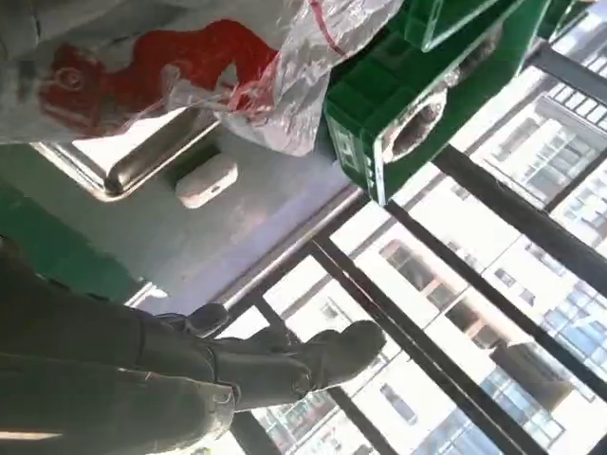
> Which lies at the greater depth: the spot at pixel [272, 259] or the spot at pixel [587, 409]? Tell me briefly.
The spot at pixel [272, 259] is further.
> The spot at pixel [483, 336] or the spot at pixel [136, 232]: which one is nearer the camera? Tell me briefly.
The spot at pixel [136, 232], by the look of it.
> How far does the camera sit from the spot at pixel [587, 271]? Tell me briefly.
2.65 m.
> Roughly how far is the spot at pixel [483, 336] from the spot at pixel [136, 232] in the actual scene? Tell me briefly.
Around 2.70 m, point to point.
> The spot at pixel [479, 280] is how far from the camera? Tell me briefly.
Looks like 2.88 m.
